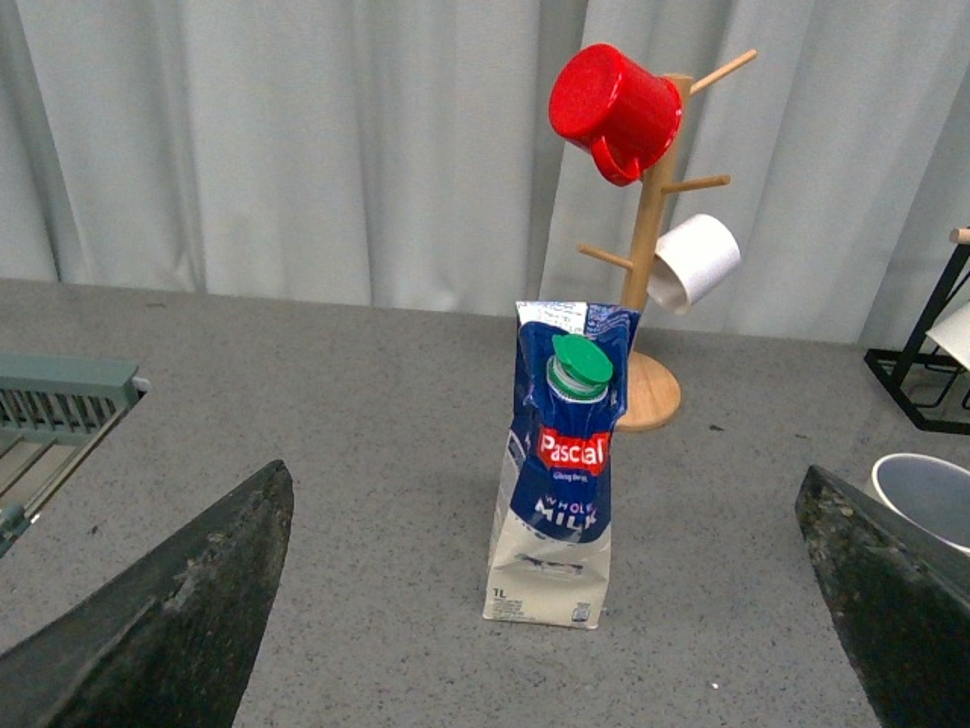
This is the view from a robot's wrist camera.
> Does shifting the gripper rightward move it toward the green cap at (581,370)?
yep
> Which vertical direction, in this photo, should the gripper move to put distance between itself and the red cup?
down
> To avoid a collision with the red cup, should the gripper sidestep left or right?
left
> With respect to the picture, does the green cap at (581,370) head down or up to reach the red cup?
up
> Picture the gripper moving 30 cm forward the way it points: would its fingertips end up past the red cup?
nope
